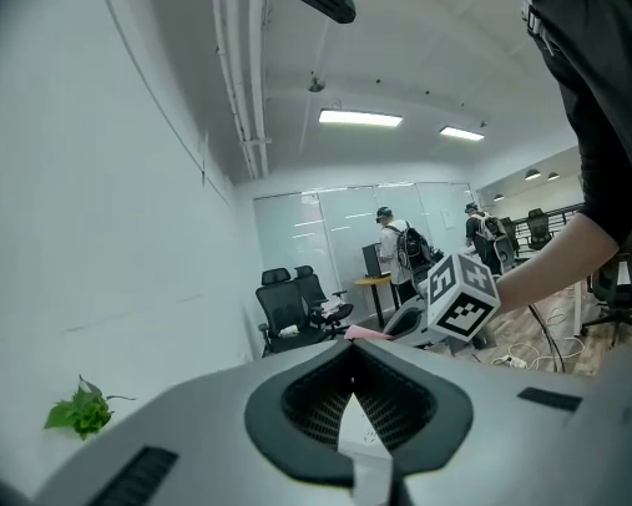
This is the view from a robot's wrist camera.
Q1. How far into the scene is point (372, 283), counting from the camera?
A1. 2.30m.

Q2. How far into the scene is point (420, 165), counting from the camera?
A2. 3.62m.

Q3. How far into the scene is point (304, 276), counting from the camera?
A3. 2.76m.

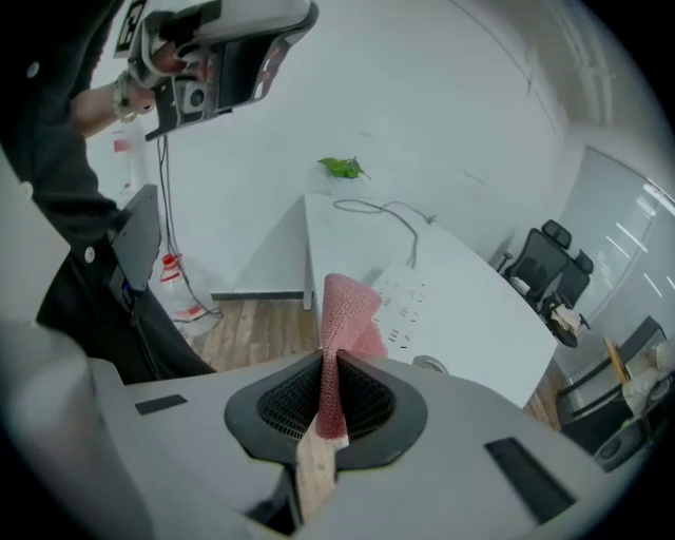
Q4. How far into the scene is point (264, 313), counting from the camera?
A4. 1.04m.

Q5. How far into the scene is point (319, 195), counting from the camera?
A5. 0.69m.

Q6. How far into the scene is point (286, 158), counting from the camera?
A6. 0.60m.

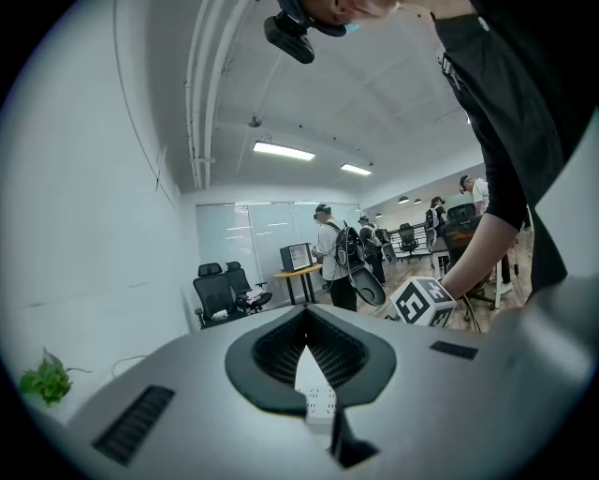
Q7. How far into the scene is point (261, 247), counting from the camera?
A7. 2.99m.

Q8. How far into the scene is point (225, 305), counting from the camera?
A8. 1.73m.

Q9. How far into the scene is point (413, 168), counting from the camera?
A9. 3.81m.

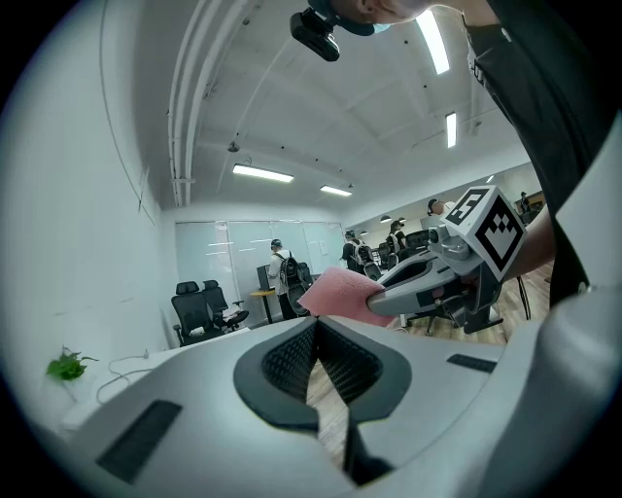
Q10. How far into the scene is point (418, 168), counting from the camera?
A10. 4.00m.

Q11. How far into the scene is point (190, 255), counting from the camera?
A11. 2.35m.

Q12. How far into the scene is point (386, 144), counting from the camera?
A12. 3.26m.

